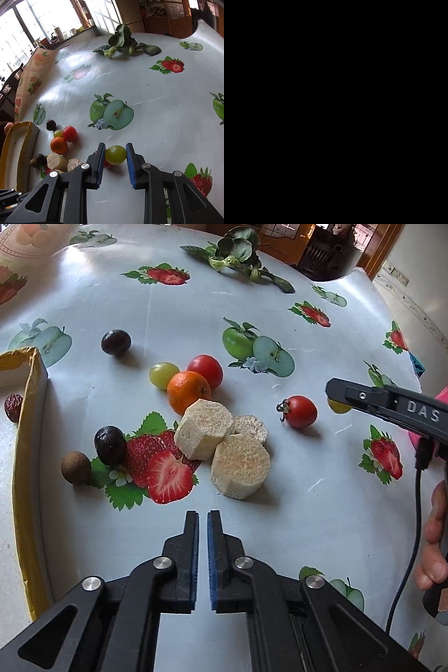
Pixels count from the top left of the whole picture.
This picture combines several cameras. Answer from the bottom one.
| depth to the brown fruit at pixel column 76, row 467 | 5.2 inches |
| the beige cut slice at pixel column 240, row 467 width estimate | 1.5 inches |
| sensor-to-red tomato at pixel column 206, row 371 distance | 7.2 inches |
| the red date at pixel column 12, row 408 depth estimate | 5.4 inches |
